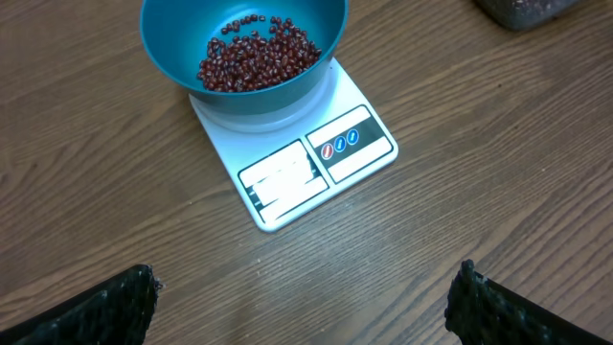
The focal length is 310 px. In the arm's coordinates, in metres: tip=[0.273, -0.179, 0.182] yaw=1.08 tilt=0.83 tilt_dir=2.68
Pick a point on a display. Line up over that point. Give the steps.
Display: at (281, 180)
Where the gripper would land: (311, 290)
Error right in the picture: about -0.028 m
Error up in the picture: about 0.094 m
Picture right, in the arm's axes = (cos(yaw), sin(yaw)) = (cos(1.08), sin(1.08)) = (0.471, 0.882)
Picture up, in the arm's axes = (-sin(yaw), cos(yaw)) = (-0.882, 0.471)
Move = error right * picture right + error up * picture up = -0.028 * (0.471, 0.882) + 0.094 * (-0.882, 0.471) = (-0.096, 0.020) m
Target = tip + move = (0.273, -0.179) + (-0.096, 0.020) = (0.177, -0.159) m
Distance to move = sqrt((-0.096)^2 + 0.020^2) = 0.098 m
Already lined up (within 0.02 m)? 0.098 >= 0.02, so no
